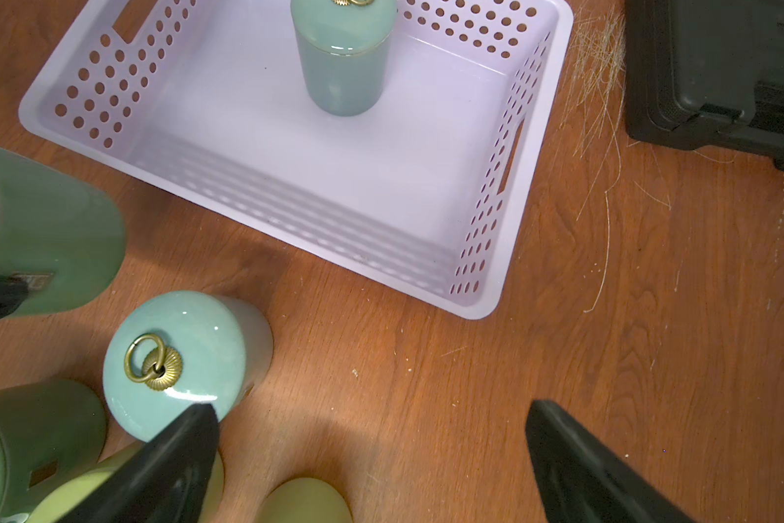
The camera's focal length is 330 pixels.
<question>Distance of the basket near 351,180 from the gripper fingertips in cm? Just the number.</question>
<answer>23.4</answer>
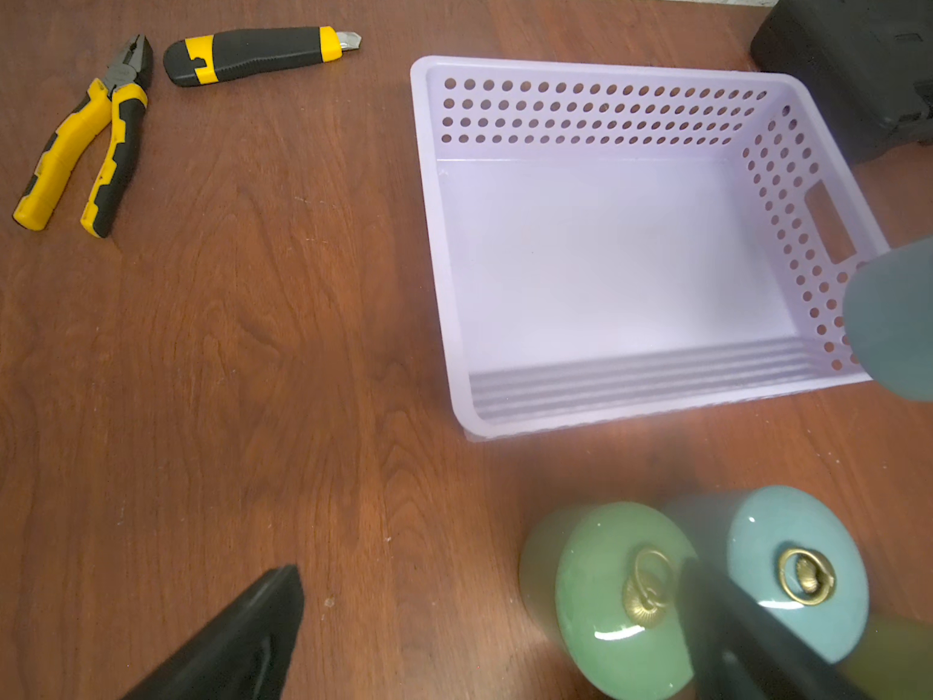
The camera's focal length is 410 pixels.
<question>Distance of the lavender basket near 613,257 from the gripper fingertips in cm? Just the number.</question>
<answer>30.9</answer>
